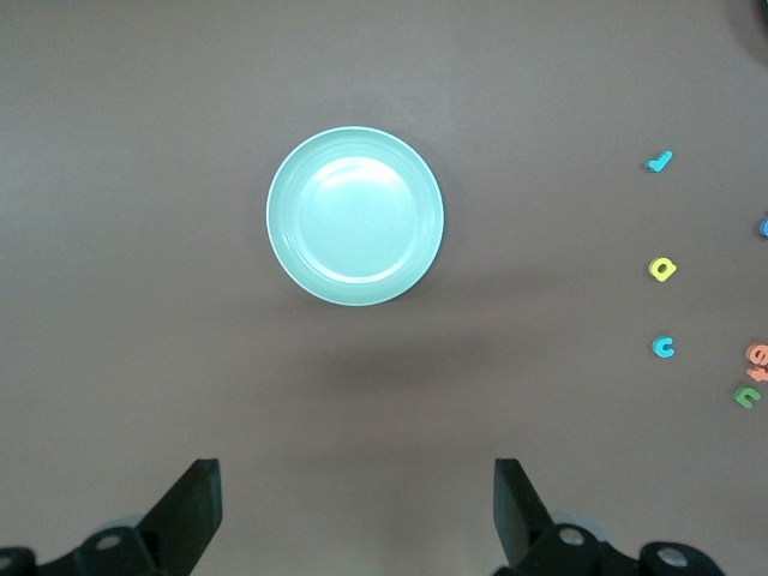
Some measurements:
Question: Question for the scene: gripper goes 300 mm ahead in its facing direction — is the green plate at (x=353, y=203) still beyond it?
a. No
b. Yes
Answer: b.

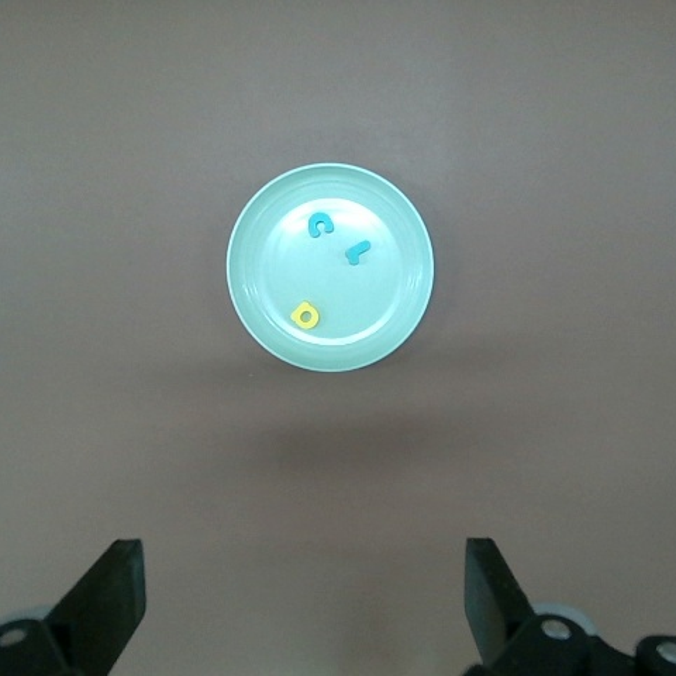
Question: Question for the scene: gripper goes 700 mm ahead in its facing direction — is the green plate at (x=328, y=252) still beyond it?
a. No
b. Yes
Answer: a.

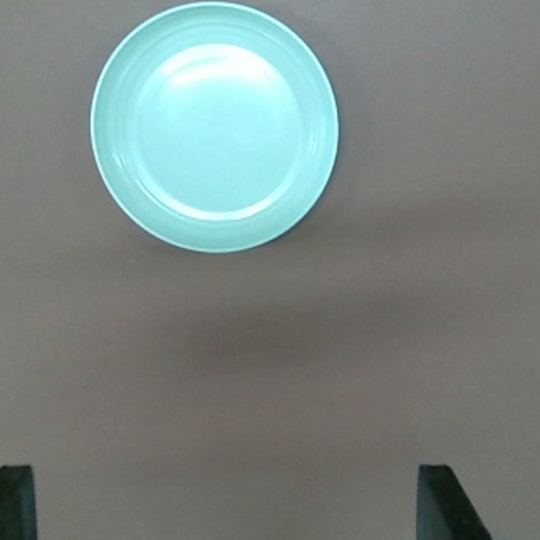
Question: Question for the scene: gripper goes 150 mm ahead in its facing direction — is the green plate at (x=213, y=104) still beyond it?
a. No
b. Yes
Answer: b.

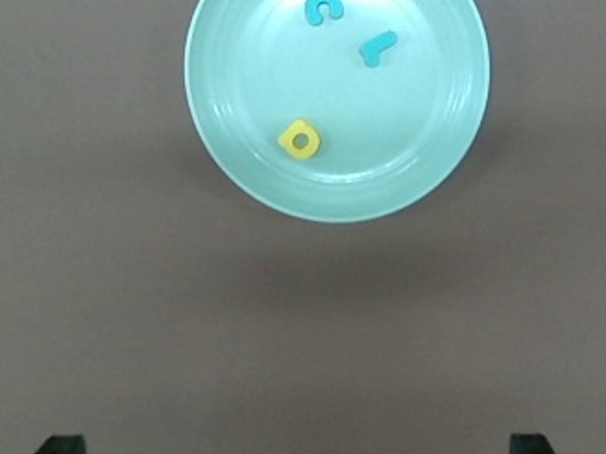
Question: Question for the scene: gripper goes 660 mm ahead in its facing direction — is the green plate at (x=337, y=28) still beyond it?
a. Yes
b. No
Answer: b.

